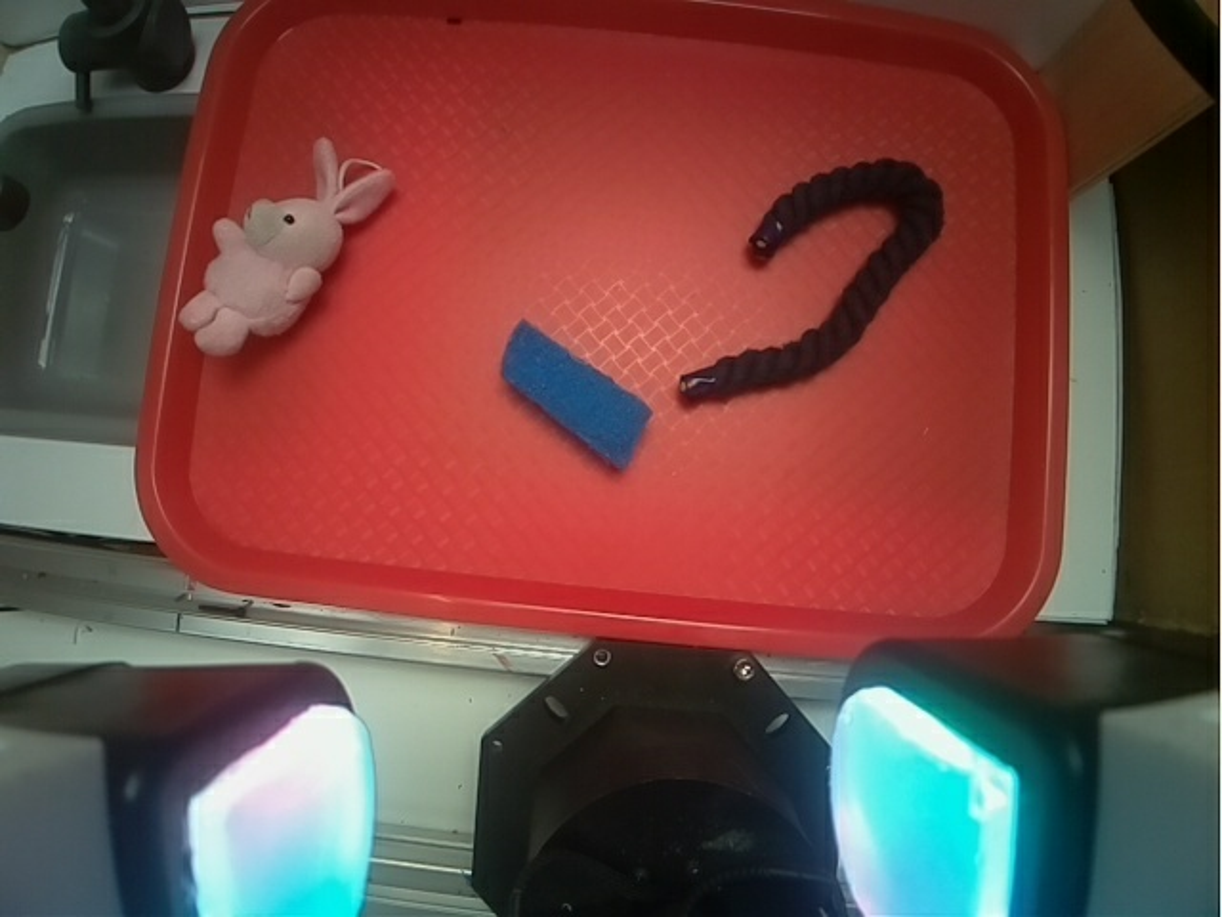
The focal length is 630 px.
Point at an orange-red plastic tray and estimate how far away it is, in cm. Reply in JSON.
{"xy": [613, 574], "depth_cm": 28.8}
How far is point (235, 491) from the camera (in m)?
0.293
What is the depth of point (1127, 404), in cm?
28.9
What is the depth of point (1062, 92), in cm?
28.9
